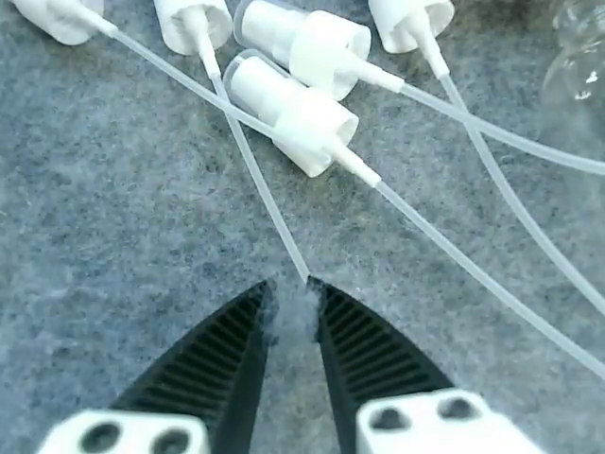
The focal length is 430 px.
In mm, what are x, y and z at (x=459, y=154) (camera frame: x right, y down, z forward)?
(51, -23, 138)

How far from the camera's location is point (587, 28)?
13.9 cm

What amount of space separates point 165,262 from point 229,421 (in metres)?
0.07

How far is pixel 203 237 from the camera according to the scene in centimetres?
13.9

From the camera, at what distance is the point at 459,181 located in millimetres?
137

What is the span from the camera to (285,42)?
131mm

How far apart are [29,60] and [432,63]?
13.8cm

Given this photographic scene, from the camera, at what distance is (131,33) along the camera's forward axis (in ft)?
0.49

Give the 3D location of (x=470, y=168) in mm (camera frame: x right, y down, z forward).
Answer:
(54, -19, 137)

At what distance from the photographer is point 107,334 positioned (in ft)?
0.45

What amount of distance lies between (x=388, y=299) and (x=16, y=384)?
4.76 inches

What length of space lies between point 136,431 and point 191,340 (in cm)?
3.0

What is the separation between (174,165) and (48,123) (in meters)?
0.05

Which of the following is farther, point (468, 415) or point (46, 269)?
point (46, 269)

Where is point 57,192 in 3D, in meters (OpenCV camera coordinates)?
(-0.082, -0.012, 0.144)

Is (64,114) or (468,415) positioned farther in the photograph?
(64,114)

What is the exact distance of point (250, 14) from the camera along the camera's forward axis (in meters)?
0.14

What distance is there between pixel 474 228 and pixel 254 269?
0.231 ft

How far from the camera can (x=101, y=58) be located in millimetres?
149

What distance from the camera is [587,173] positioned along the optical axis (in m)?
0.14
